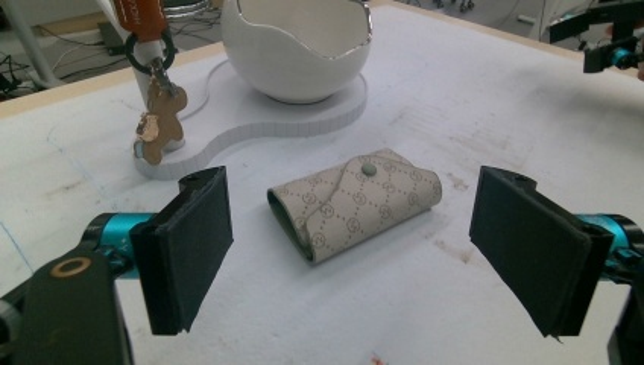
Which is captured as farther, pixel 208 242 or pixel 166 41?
pixel 166 41

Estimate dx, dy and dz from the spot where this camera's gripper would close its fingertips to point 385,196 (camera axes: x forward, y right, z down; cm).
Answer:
(9.9, 3.1, 0.2)

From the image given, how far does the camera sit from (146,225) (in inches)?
2.74

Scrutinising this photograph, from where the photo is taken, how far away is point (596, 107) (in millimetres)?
394

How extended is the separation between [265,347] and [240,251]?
61 mm

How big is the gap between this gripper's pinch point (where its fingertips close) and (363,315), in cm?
9.6

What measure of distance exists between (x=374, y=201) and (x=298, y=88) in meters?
0.134

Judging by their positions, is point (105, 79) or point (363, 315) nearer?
point (363, 315)

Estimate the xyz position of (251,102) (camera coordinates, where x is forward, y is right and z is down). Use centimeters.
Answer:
(31.5, -6.8, -7.6)

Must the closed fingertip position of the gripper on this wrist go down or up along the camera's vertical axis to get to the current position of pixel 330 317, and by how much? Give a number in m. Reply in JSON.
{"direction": "down", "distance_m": 0.066}

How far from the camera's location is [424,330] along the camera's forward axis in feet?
0.584

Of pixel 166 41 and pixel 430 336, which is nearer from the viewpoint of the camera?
pixel 430 336

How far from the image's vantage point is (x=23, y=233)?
204mm

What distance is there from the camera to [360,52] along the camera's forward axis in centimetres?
28.4

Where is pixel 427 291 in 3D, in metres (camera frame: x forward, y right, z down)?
(0.196, 0.063, 0.065)

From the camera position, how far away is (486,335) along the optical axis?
0.178m

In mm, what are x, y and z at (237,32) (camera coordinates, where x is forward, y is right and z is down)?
(261, -67, -119)

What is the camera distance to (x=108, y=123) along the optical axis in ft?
0.971

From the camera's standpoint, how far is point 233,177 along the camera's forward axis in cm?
25.6

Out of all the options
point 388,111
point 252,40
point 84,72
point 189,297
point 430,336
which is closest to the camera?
point 189,297

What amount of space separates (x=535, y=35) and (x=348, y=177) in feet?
10.693

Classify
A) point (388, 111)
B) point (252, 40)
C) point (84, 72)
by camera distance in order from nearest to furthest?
1. point (252, 40)
2. point (388, 111)
3. point (84, 72)

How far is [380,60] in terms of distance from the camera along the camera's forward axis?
450mm

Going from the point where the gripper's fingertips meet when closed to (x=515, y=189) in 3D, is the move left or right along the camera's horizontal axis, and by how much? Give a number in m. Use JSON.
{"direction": "right", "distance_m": 0.042}

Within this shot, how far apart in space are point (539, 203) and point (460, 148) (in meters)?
0.244

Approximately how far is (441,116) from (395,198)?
176mm
